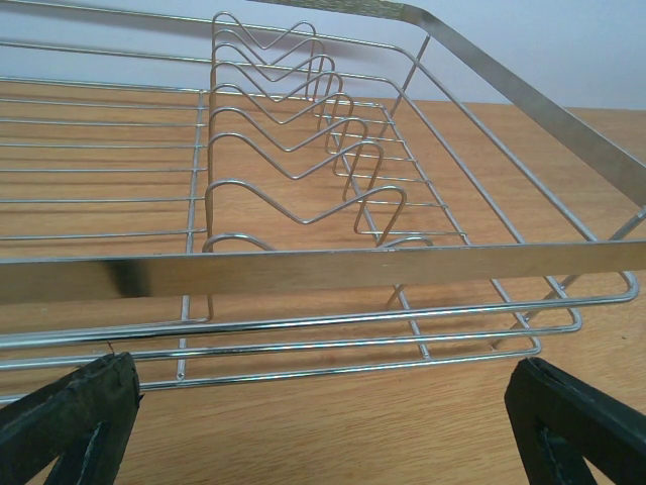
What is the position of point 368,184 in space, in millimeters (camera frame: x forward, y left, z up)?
(332, -41, 46)

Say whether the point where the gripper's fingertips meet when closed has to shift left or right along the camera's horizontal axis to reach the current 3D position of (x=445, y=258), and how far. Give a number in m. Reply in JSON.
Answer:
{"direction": "right", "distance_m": 0.039}

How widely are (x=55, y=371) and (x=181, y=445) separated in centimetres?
7.0

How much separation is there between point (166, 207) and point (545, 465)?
0.841 ft

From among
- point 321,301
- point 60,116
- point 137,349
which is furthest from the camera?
point 60,116

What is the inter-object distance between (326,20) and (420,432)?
0.380 m

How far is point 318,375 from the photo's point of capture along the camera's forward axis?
19.7cm

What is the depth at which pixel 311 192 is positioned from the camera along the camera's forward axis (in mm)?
311

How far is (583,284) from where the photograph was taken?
0.278 metres

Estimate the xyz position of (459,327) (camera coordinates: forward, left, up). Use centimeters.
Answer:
(23.3, -8.3, -5.2)

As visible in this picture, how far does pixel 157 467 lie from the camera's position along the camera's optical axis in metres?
0.157

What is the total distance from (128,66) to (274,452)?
0.379m

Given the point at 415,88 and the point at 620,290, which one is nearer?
the point at 620,290

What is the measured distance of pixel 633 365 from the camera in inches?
9.10

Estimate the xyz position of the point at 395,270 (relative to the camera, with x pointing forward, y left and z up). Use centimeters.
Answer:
(12.7, -2.4, -1.0)

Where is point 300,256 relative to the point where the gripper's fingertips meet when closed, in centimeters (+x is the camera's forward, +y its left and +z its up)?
(2.0, 0.6, 2.9)

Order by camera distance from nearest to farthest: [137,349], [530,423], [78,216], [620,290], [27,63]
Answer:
[530,423] → [137,349] → [78,216] → [620,290] → [27,63]

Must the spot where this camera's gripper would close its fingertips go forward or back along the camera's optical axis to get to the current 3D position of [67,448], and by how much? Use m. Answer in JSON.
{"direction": "back", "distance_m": 0.024}

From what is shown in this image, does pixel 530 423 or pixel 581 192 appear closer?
pixel 530 423

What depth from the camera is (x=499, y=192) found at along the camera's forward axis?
0.354 meters

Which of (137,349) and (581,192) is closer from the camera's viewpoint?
(137,349)

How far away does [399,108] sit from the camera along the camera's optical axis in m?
0.459

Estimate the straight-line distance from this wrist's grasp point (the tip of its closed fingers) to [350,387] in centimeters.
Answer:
10.8

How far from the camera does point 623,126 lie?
529 mm

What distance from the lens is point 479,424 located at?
191 millimetres

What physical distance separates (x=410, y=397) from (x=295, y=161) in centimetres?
21.8

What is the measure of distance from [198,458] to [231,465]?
0.014 m
